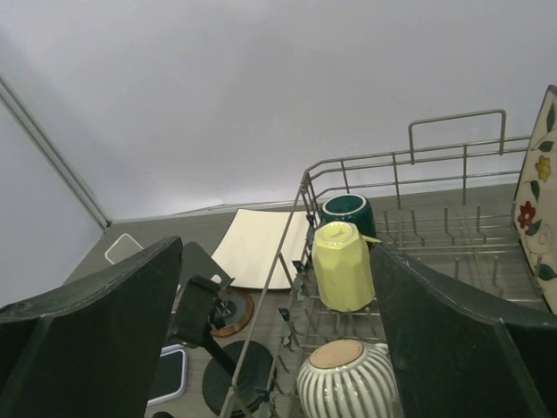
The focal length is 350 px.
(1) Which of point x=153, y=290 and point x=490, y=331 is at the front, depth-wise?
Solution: point x=490, y=331
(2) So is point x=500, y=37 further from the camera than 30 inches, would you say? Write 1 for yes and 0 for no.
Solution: 0
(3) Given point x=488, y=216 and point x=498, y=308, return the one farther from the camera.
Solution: point x=488, y=216
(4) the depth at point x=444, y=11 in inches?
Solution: 21.5 inches
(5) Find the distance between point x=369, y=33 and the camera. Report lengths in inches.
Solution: 23.1 inches
